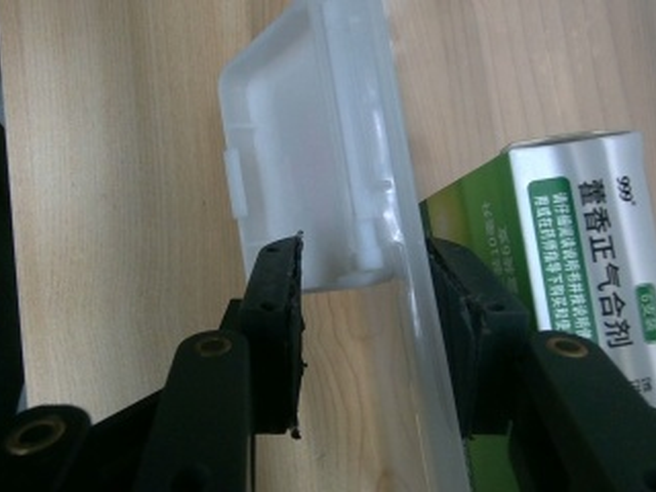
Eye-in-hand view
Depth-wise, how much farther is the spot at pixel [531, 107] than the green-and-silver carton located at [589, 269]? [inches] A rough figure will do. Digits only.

4

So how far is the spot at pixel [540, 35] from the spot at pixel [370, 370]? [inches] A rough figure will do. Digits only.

6

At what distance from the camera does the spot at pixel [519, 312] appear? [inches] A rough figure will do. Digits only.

3

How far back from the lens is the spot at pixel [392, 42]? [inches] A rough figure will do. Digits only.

7

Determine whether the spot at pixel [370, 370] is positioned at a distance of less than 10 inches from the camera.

yes

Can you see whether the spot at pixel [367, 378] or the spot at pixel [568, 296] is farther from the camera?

spot at pixel [367, 378]

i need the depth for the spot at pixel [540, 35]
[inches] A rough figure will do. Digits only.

8

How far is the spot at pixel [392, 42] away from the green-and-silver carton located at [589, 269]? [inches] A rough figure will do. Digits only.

5

